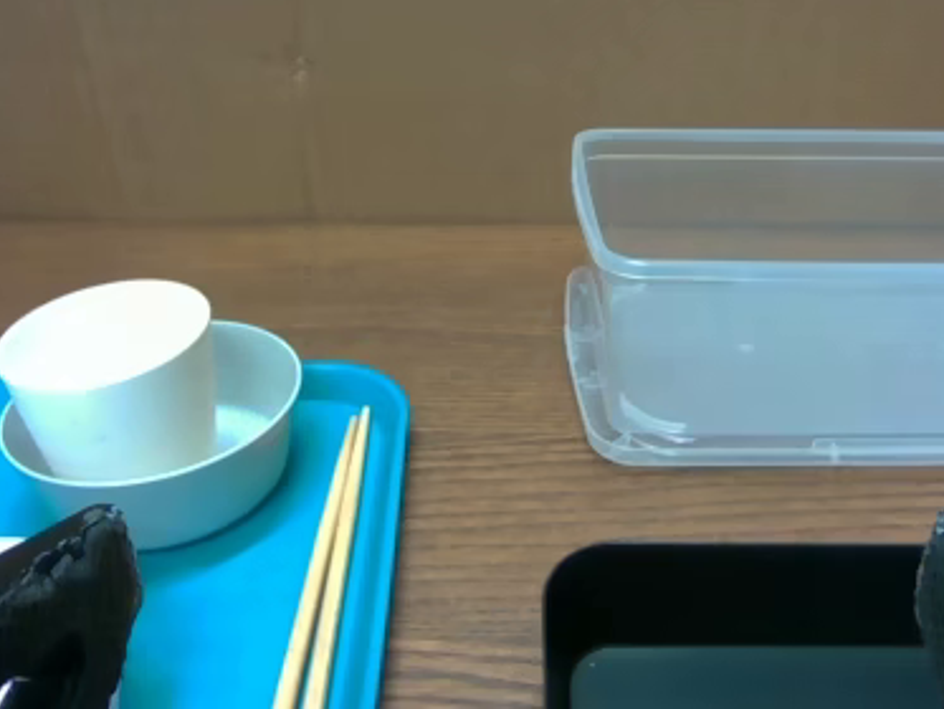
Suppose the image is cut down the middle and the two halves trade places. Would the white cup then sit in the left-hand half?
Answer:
no
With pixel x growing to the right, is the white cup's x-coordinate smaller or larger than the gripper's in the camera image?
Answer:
smaller
